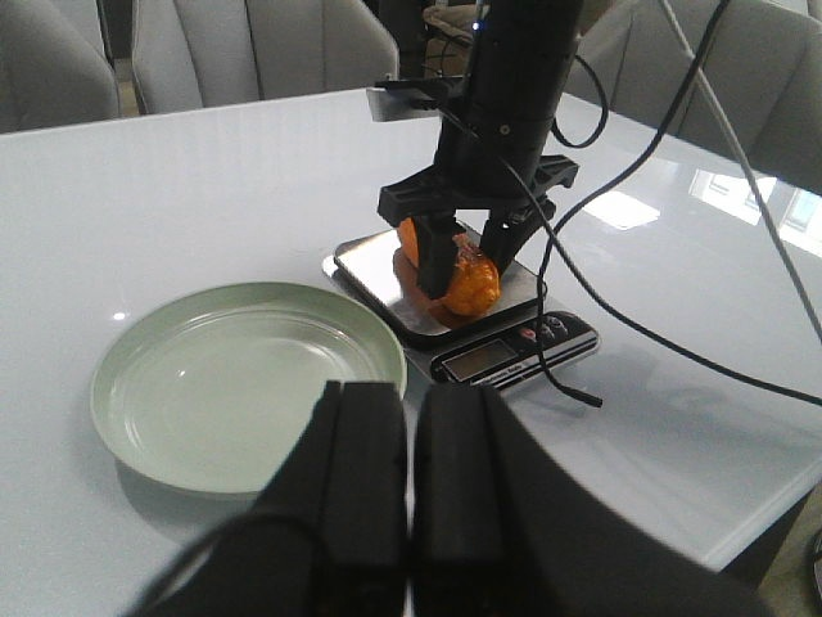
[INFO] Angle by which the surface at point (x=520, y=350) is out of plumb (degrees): 87
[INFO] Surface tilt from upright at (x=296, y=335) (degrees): 85
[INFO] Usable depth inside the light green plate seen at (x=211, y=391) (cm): 2.2
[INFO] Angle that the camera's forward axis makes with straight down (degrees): 54
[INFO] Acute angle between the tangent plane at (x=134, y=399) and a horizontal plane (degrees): 18
